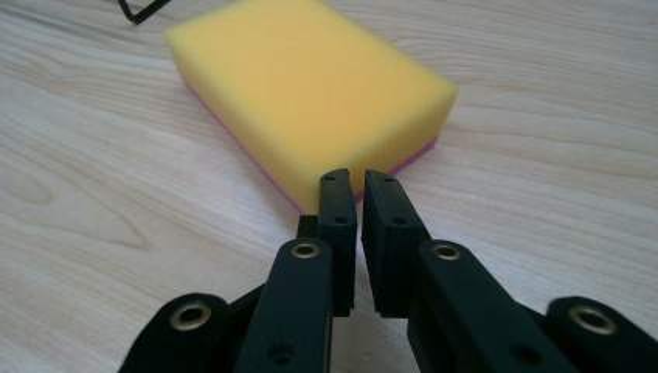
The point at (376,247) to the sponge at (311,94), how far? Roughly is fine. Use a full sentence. The distance separating the point at (376,247) and the sponge at (311,94) is roughly 6 cm.
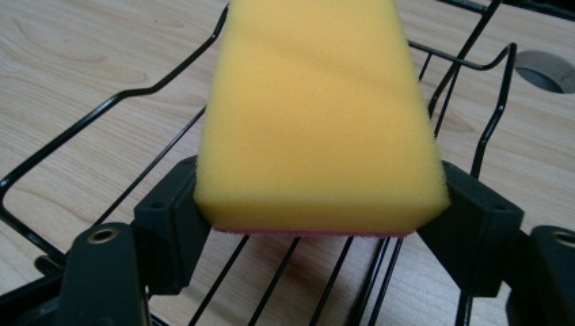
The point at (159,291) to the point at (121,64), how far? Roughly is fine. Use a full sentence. The distance separating the point at (159,291) and the point at (121,64) is roughly 20 cm.
